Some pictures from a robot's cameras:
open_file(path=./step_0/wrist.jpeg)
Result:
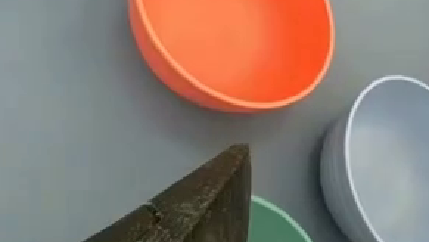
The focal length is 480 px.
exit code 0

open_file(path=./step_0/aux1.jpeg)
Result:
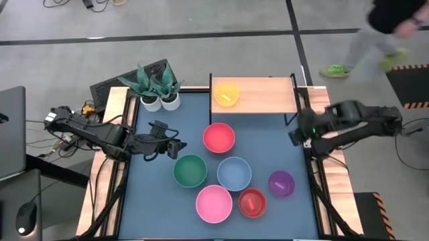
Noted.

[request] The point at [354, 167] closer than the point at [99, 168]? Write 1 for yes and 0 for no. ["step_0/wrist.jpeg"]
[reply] 0
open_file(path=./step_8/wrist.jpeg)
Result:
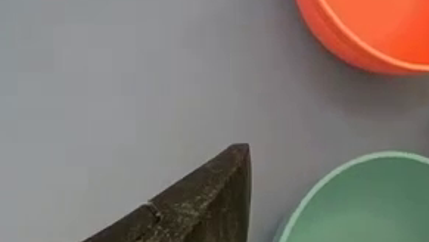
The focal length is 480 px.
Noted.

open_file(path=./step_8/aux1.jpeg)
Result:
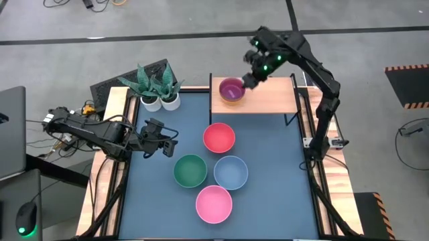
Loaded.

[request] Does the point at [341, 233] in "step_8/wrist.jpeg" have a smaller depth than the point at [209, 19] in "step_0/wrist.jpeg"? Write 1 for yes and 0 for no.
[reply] 1
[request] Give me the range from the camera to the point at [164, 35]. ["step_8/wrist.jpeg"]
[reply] Approx. 32.1 centimetres
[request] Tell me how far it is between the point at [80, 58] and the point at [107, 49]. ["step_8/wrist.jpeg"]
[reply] Approx. 1.6 centimetres
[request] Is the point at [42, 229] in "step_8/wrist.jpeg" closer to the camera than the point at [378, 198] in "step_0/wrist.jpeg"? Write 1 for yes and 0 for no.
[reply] 1
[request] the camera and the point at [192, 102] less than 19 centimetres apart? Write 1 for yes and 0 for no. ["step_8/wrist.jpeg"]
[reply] 0
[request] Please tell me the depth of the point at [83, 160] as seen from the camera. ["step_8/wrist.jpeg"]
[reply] Approx. 29.5 centimetres
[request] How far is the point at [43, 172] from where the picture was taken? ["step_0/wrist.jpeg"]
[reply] Approx. 31.0 centimetres
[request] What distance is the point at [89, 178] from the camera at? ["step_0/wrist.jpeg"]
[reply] Approx. 32.0 centimetres
